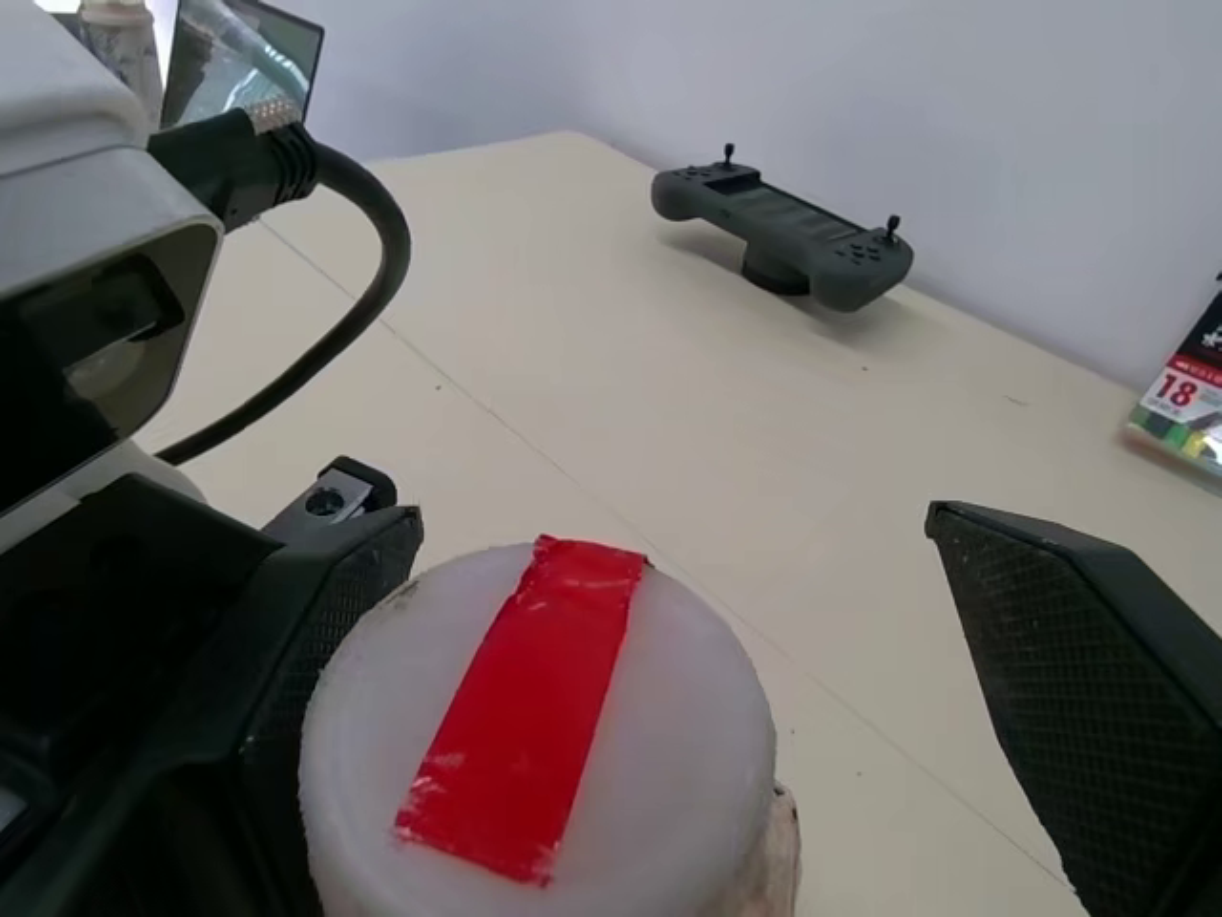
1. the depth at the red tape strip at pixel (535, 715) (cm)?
Looks like 6.3 cm.
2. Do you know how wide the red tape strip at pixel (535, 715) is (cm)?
I'd say 1.2 cm.
